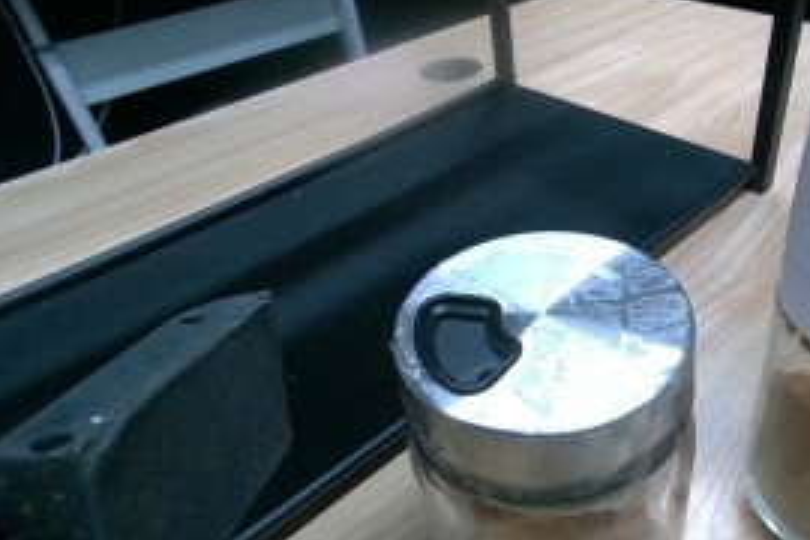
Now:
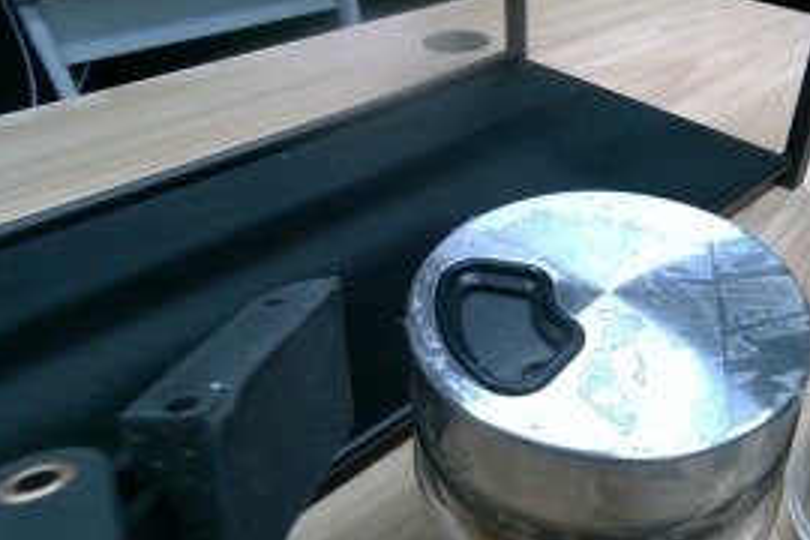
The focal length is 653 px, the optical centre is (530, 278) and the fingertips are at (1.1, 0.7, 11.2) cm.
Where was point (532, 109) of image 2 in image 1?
[520, 133]
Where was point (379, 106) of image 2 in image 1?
[382, 139]
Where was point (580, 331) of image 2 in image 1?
[519, 345]
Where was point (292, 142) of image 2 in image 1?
[305, 178]
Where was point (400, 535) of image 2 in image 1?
[414, 519]
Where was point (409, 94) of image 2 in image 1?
[408, 125]
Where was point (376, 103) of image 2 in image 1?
[380, 136]
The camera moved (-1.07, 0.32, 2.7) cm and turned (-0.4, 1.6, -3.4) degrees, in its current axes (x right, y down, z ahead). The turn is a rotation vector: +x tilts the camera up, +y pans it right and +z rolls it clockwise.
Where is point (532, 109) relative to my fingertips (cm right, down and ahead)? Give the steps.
Same point in image 1: (520, 133)
Lens distortion: small
Corrected for the turn = (520, 133) rotated by (0.4, -1.6, 3.4) degrees = (511, 127)
Disparity in x = 511 - 532 = -21 px
Pixels from centre = 511 - 530 = -19 px
Depth = (focal length × move right - pixels from centre × move ahead) / disparity = (653 × (-1.07) - (-19) × 2.7) / (-21) = (-698.71 - (-51.3)) / (-21) = -647.41 / (-21) = 30.8 cm
Right of the camera = (x - centre x) × depth / focal length = (532 - 530) × 30.8 / 653 = 0.1 cm
Down from the camera = (y - centre y) × depth / focal length = (109 - 278) × 30.8 / 653 = -8.0 cm
From the fingertips = (right, down, depth) - fingertips = (0.1, -8.0, 30.8) - (1.1, 0.7, 11.2) = (-1.0, -8.7, 19.6) cm
Would the fingertips close on that exact spot? no
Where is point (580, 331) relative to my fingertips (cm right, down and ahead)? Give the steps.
Same point in image 1: (519, 345)
Lens distortion: small
Corrected for the turn = (519, 345) rotated by (0.4, -1.6, 3.4) degrees = (497, 339)
Disparity in x = 497 - 580 = -83 px
Pixels from centre = 497 - 530 = -33 px
Depth = (focal length × move right - pixels from centre × move ahead) / disparity = (653 × (-1.07) - (-33) × 2.7) / (-83) = (-698.71 - (-89.1)) / (-83) = -609.61 / (-83) = 7.3 cm
Right of the camera = (x - centre x) × depth / focal length = (580 - 530) × 7.3 / 653 = 0.6 cm
Down from the camera = (y - centre y) × depth / focal length = (331 - 278) × 7.3 / 653 = 0.6 cm
From the fingertips = (right, down, depth) - fingertips = (0.6, 0.6, 7.3) - (1.1, 0.7, 11.2) = (-0.5, -0.1, -3.9) cm
Would the fingertips close on that exact spot? maybe
